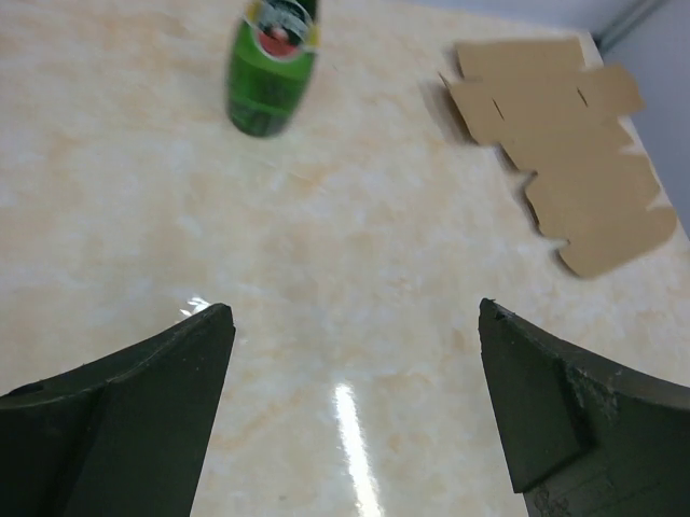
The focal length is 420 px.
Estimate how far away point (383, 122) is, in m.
0.453
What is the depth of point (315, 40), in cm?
31.1
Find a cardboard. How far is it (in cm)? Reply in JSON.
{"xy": [528, 97], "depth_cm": 55.7}
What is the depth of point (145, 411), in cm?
8.8
